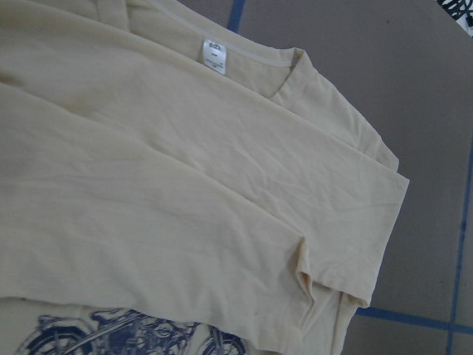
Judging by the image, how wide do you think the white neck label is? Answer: My estimate is 1.9 centimeters.
